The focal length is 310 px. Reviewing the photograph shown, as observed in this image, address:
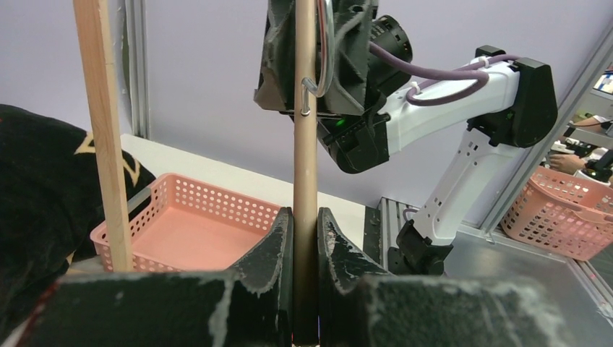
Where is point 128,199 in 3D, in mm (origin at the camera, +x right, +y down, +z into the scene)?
(-315, 44, 534)

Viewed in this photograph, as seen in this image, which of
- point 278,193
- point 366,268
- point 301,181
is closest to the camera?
point 366,268

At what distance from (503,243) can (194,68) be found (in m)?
0.940

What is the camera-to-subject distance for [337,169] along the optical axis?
881mm

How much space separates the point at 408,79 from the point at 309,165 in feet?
0.799

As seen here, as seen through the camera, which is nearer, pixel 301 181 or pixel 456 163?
pixel 301 181

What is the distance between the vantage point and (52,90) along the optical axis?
64.9cm

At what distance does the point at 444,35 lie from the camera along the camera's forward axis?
2.219ft

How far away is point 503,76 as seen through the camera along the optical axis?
36.9cm

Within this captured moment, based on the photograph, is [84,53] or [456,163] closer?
[84,53]

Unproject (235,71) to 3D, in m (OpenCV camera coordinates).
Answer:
(-0.195, -0.265, 0.799)

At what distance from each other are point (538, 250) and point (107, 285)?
104.4 centimetres

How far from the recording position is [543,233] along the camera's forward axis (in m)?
0.815

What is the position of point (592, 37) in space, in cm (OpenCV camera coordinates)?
(57.7, -28.1, 63.5)

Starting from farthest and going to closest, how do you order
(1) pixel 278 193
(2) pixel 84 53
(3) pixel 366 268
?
(1) pixel 278 193
(2) pixel 84 53
(3) pixel 366 268

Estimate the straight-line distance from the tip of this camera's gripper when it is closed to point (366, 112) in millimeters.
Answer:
207

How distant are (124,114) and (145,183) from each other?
408 mm

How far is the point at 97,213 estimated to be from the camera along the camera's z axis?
1.596 ft

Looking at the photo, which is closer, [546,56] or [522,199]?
[546,56]

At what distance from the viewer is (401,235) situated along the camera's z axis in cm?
58.3

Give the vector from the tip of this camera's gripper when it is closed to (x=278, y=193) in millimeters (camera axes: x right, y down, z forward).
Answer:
(-82, 30, 652)

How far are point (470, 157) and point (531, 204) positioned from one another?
0.479 meters

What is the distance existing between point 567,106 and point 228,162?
0.861 meters

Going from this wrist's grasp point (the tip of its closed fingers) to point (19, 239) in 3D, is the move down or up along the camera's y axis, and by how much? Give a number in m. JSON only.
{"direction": "down", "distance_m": 0.061}

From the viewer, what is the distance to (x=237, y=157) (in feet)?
3.010

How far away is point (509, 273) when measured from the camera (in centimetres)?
73.2

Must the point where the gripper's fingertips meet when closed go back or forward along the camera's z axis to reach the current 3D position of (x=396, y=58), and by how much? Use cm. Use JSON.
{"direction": "forward", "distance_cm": 15.0}
